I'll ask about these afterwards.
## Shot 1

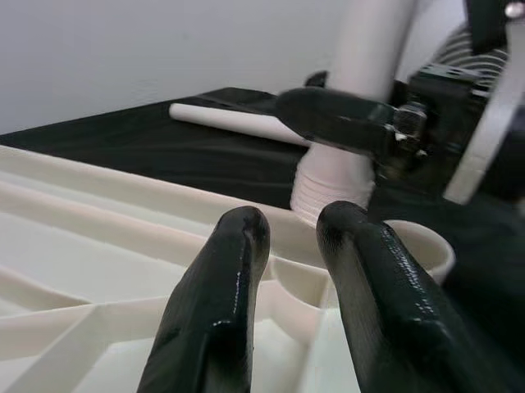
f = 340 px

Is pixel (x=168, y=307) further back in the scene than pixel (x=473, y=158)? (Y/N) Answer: N.
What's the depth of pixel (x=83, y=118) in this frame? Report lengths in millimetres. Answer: 472
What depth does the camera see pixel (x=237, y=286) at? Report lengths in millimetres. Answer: 61
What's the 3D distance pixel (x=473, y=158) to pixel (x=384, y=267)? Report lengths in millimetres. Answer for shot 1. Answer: 100
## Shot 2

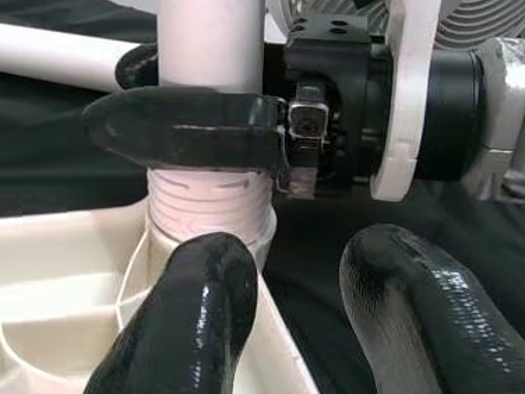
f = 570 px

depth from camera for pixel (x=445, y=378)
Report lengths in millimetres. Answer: 61
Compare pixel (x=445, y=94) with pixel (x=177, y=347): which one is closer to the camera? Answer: pixel (x=177, y=347)
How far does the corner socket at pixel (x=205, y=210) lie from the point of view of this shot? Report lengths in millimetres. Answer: 197
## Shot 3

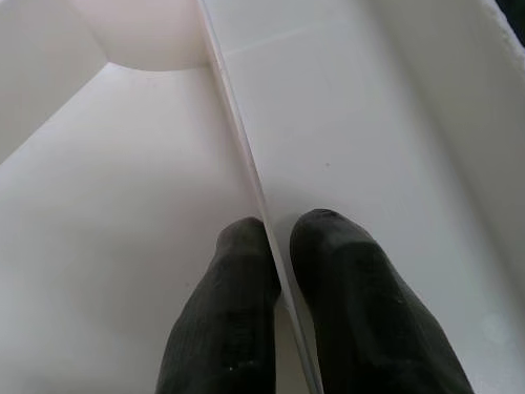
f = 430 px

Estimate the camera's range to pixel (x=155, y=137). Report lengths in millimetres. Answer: 114
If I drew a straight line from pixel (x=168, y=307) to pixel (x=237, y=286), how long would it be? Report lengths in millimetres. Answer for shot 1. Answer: 15
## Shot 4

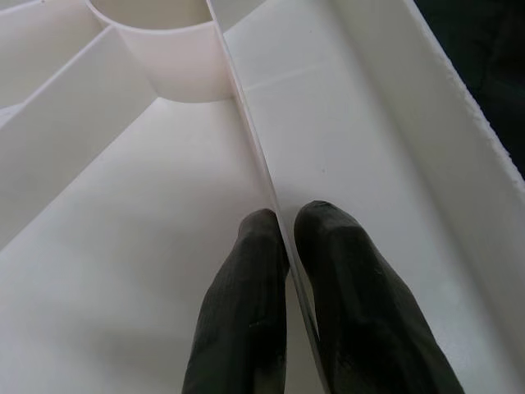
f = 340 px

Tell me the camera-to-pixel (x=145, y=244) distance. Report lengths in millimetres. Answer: 114
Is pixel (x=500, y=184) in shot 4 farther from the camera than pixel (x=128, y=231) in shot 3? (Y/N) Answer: N.
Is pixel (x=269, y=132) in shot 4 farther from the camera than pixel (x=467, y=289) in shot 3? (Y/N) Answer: Y.
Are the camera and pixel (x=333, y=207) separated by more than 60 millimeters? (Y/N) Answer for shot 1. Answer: Y.
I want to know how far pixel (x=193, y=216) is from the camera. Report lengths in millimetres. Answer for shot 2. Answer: 199
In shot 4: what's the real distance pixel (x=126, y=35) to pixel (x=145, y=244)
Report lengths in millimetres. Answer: 75
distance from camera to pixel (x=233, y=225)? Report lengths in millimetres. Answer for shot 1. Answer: 82
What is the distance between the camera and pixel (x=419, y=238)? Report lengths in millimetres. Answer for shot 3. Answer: 99
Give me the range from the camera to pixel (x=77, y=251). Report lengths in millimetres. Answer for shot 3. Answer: 104
